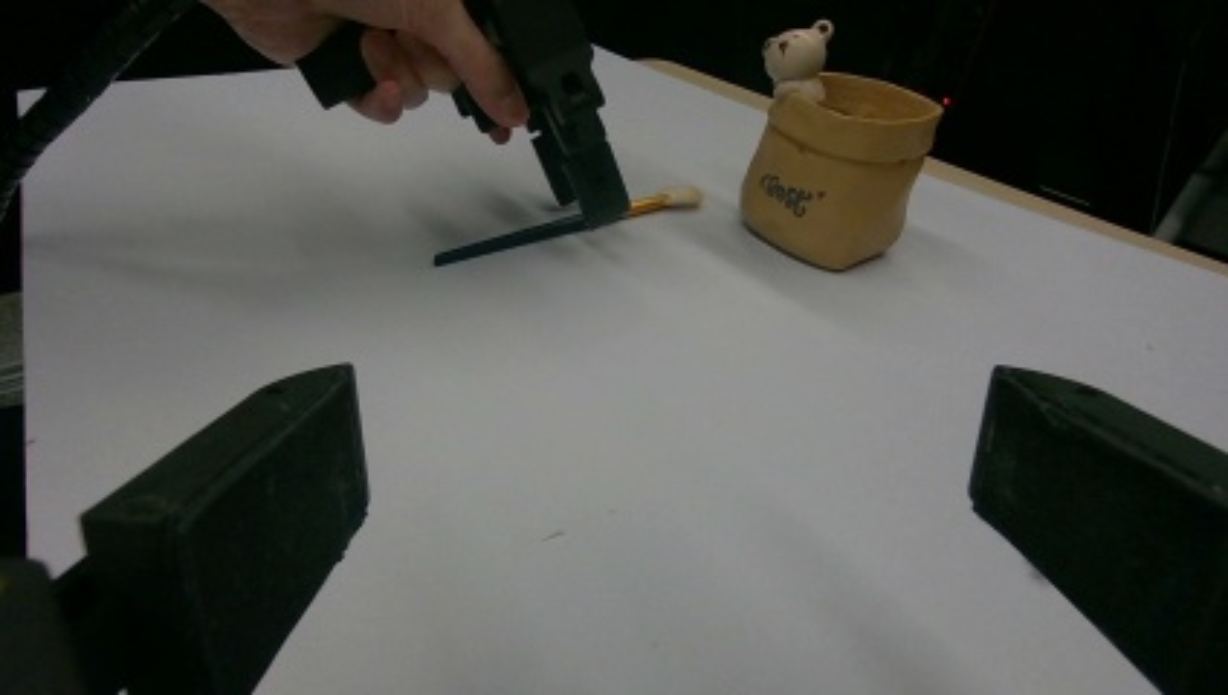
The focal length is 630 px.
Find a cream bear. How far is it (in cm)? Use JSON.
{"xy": [795, 50], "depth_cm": 28.7}
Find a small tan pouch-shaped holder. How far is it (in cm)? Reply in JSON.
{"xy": [838, 160], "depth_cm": 28.6}
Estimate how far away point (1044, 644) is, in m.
0.163
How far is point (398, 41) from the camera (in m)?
0.270
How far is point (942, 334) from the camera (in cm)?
27.8
